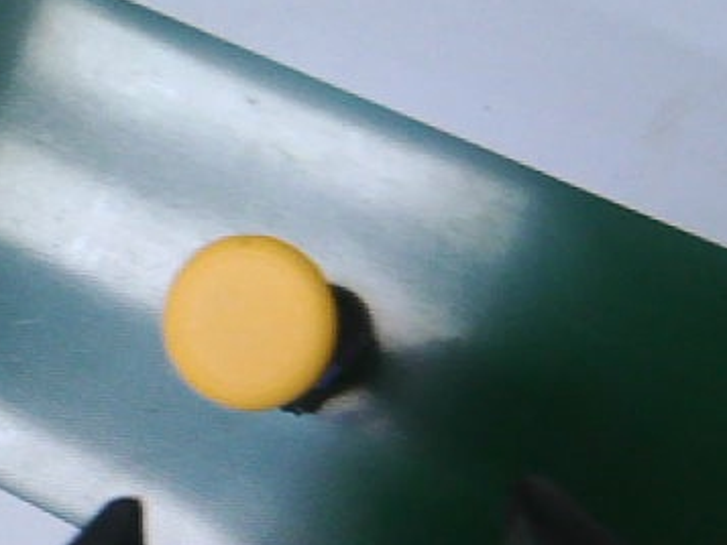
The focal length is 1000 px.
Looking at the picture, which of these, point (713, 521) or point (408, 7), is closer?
point (713, 521)

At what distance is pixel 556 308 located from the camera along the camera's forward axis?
0.28 meters

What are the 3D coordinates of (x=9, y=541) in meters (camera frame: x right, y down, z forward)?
(-0.128, 0.098, 0.357)

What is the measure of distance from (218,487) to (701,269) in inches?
5.79

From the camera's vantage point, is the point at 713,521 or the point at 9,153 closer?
the point at 713,521

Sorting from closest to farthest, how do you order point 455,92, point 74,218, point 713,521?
point 713,521 < point 74,218 < point 455,92

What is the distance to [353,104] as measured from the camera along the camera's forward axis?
0.29 metres

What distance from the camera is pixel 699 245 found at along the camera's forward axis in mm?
280

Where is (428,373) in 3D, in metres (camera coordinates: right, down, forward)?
(0.018, 0.028, 0.283)

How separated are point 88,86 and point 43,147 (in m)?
0.02

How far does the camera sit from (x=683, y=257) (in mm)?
280

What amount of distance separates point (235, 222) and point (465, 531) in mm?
109

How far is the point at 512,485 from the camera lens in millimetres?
278

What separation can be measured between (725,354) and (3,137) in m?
0.22

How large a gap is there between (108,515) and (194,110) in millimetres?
204

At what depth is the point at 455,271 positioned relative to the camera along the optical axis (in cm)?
28.5

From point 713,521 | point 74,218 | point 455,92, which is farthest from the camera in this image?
point 455,92

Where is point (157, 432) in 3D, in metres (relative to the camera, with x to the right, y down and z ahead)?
(-0.059, 0.046, 0.286)

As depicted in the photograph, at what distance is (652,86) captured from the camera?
35.7cm

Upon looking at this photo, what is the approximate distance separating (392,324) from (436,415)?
0.03 meters

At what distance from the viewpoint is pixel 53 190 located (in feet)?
0.97

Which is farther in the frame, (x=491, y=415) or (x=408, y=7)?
(x=408, y=7)

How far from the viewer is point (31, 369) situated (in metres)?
0.29
